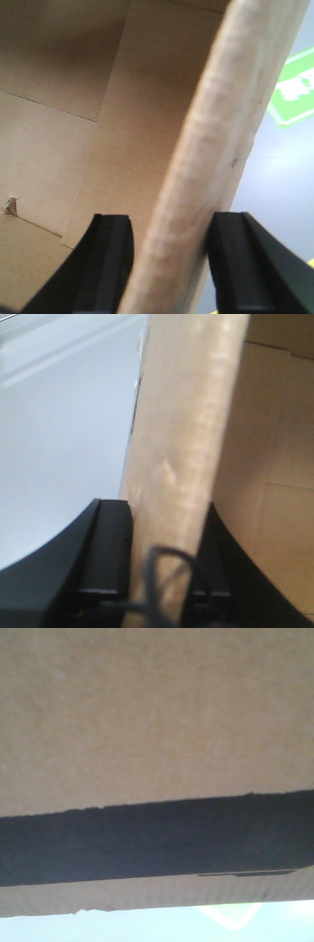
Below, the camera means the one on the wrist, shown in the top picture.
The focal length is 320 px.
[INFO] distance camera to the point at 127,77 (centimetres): 33
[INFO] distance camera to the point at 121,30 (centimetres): 33
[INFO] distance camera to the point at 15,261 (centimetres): 29
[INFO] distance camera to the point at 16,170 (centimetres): 37
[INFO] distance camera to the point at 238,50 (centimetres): 8
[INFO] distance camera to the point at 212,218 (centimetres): 11
